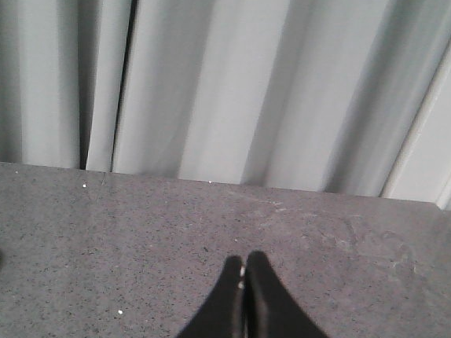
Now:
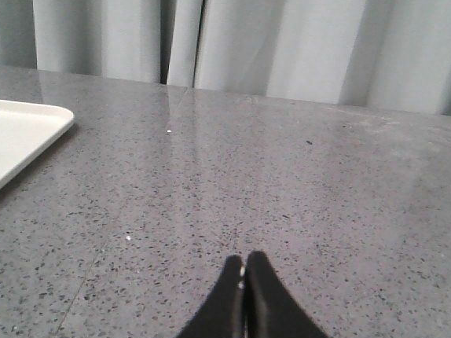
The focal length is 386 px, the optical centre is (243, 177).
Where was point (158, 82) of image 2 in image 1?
[77, 168]
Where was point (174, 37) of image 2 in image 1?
[93, 131]
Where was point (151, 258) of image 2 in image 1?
out of view
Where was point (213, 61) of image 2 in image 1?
[129, 151]
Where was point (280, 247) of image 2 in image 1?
out of view
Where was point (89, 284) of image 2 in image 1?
out of view
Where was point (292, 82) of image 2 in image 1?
[202, 163]
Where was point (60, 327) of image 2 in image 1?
out of view
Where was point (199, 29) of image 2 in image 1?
[116, 124]
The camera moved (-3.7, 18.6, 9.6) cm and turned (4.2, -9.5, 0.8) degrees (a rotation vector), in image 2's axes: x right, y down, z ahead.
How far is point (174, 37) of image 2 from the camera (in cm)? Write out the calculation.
Match in image 1: (93, 131)
Lens distortion: small
Corrected for the turn = (93, 131) rotated by (-4.2, 9.5, -0.8) degrees = (163, 163)
Disparity in y = 163 - 37 = 126 px
Pixels from centre = 163 - 177 = -14 px
Depth = (focal length * move down - pixels from centre * move ahead) / disparity = (386 * 18.6 - (-14) * 9.6) / 126 = (7179.6 - (-134.4)) / 126 = 7314 / 126 = 58.0 cm
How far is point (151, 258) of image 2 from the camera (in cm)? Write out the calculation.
Match in image 1: out of view, so can't triangulate
Depth ≈ 24.1 cm
